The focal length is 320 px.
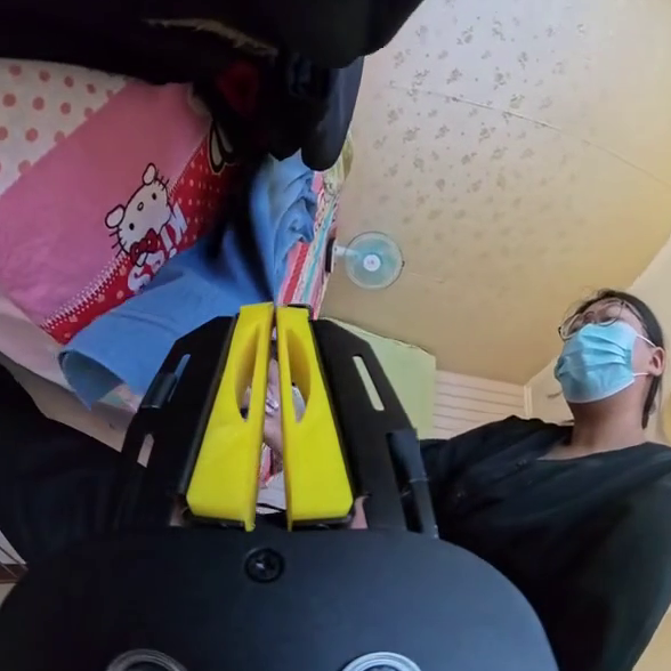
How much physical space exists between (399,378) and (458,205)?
5.305 feet

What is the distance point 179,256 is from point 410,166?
1.764m

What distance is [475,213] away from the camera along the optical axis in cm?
192.1

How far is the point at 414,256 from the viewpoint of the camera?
2292 mm

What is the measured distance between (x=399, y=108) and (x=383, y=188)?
1.726 feet

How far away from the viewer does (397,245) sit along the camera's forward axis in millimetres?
2254

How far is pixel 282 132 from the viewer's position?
0.433 m

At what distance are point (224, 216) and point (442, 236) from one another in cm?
190.3

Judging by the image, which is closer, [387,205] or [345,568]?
[345,568]

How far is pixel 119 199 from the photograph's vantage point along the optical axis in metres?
0.266

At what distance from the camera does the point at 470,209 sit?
1900 millimetres

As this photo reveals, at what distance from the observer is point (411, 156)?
1707mm

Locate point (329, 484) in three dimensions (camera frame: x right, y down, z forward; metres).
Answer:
(-0.001, 0.034, 0.069)

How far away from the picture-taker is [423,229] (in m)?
2.104

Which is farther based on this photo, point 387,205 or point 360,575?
point 387,205

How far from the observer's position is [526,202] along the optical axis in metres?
1.756

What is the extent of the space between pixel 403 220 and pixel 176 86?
195.1 centimetres

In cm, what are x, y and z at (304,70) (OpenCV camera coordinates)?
(-2.6, -34.0, 32.6)

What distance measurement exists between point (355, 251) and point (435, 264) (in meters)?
0.657

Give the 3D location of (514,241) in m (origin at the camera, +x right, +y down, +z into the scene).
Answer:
(1.250, -0.618, 2.002)
